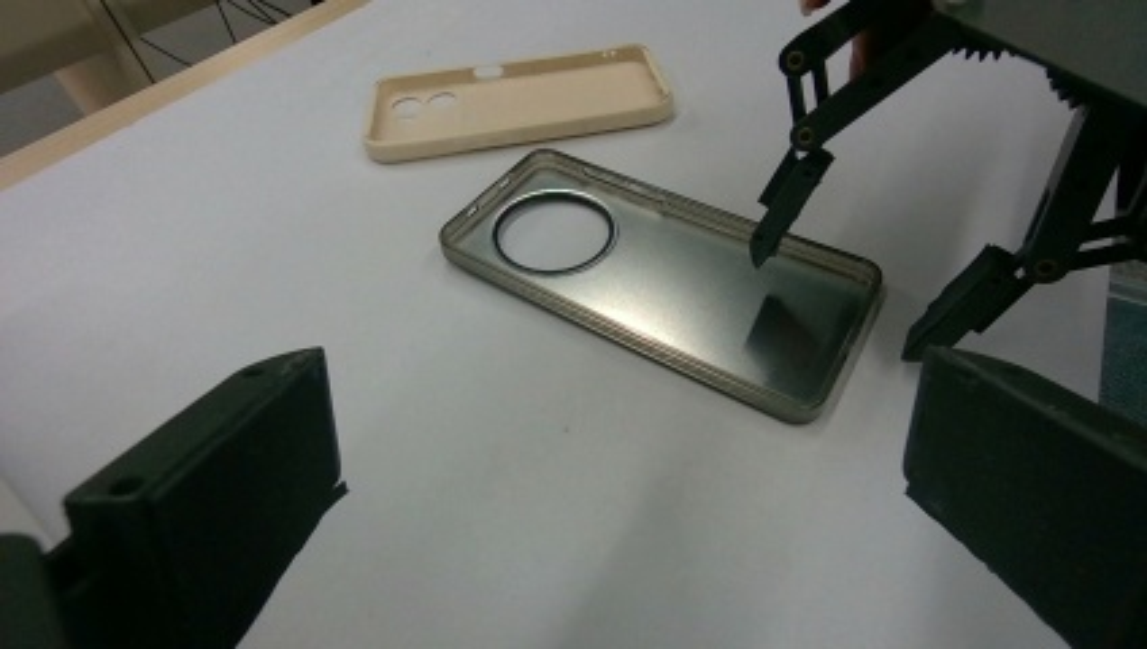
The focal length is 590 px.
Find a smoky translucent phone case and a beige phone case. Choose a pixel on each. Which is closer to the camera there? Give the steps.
Smoky translucent phone case: at (650, 271), depth ≈ 24.7 cm
Beige phone case: at (523, 104), depth ≈ 34.4 cm
Comparison: 24.7 < 34.4
Closer: smoky translucent phone case
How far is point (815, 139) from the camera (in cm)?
18.2
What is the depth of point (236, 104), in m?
0.375
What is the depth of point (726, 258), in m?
0.249
